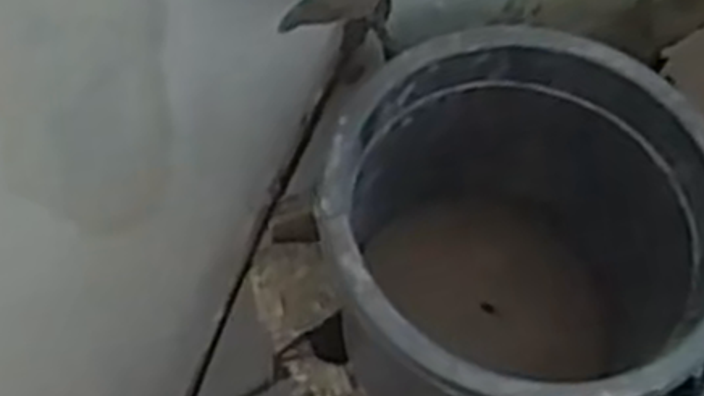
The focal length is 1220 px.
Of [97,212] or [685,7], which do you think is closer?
[97,212]

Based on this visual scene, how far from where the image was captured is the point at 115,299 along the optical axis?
3.769 feet

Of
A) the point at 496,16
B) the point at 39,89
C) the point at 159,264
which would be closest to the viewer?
the point at 39,89

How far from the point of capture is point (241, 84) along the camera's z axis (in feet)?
2.978

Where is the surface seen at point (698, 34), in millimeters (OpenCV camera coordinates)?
(331, -156, 1200)

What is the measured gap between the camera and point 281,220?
1.124 metres

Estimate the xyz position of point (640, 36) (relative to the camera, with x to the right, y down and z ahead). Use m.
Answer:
(0.281, -0.158, 1.224)

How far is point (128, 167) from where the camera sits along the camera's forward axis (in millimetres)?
942

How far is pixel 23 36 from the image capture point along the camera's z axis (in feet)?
2.466

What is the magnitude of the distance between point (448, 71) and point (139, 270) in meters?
0.367

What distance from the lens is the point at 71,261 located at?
1.043 m

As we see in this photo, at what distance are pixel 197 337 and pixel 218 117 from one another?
0.431 m

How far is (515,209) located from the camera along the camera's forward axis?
1.049 metres

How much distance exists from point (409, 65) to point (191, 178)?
8.49 inches

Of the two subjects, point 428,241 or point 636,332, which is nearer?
point 636,332

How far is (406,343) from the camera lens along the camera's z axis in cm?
80.7

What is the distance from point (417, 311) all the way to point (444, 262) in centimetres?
5.4

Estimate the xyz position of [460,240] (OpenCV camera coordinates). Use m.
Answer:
(0.096, 0.037, 1.090)

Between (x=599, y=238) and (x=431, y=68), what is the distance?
0.208 meters

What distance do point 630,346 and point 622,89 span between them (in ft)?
0.704

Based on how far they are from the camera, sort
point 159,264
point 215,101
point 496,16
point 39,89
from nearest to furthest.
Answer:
point 39,89
point 215,101
point 496,16
point 159,264

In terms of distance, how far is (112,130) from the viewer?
88.7 cm
